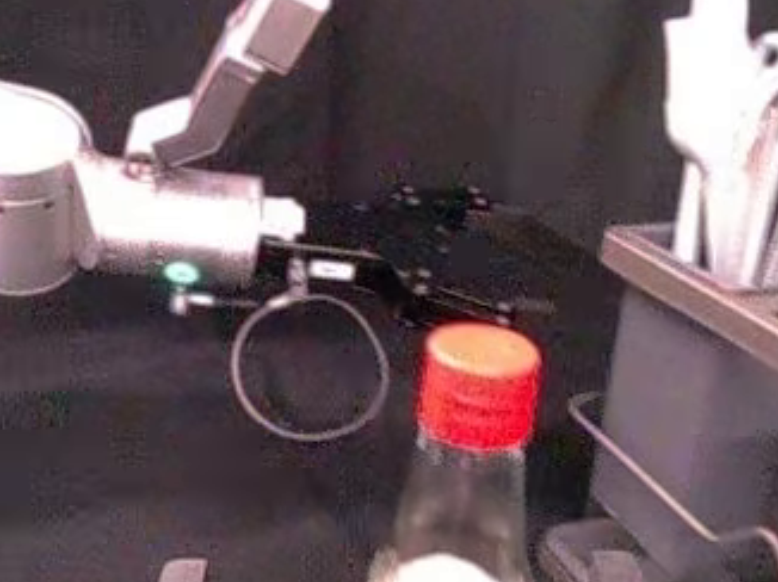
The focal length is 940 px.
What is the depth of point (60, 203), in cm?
43.9
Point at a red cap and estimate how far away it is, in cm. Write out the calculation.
Pixel: (476, 404)
Edges: (423, 379), (534, 394)
Size in the image = √((534 − 423)² + (394 − 379)²) = 112 px
Physical size ≈ 2.8 cm
Depth = focal length × physical size / size in the image = 940 × 2.8 / 112 = 23.5 cm
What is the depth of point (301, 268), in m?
0.462
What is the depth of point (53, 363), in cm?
56.3
